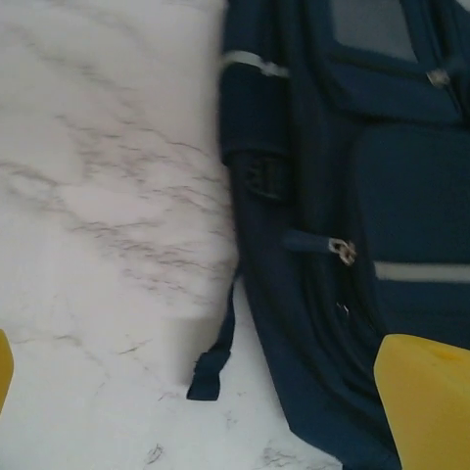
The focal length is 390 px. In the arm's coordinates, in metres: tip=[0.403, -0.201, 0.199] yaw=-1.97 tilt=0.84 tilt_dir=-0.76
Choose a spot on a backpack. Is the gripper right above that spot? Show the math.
Backpack: pixel (388, 196)
Going straight down, the gripper lands at: (98, 366)
Gap right in the picture ≈ 0.164 m
Gap up in the picture ≈ 0.105 m
Picture right, in the arm's axes = (cos(yaw), sin(yaw)) = (cos(-1.97), sin(-1.97)) = (-0.389, -0.921)
Picture up, in the arm's axes = (-sin(yaw), cos(yaw)) = (0.921, -0.389)
Move = gap right × picture right + gap up × picture up = 0.164 × (-0.389, -0.921) + 0.105 × (0.921, -0.389) = (0.033, -0.192) m
Target = tip + move = (0.403, -0.201) + (0.033, -0.192) = (0.436, -0.393) m
Distance to move = √(0.033² + (-0.192)²) = 0.195 m
Lined up (within 0.02 m)? 0.195 ≥ 0.02, so no
